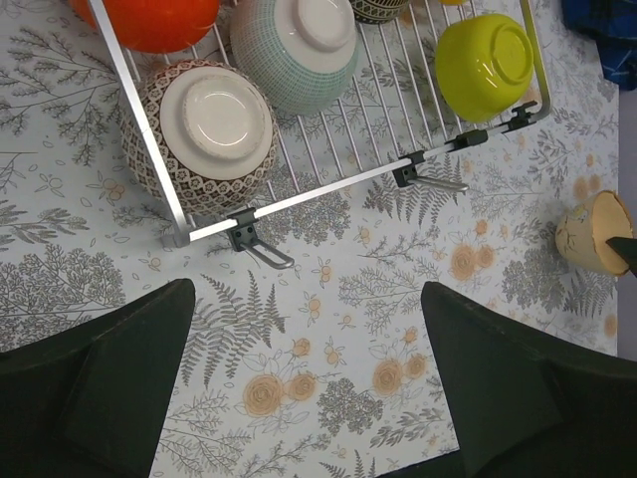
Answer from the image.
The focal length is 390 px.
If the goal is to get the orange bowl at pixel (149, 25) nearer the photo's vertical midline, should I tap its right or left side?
left

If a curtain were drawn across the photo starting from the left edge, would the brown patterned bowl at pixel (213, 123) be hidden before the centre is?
yes

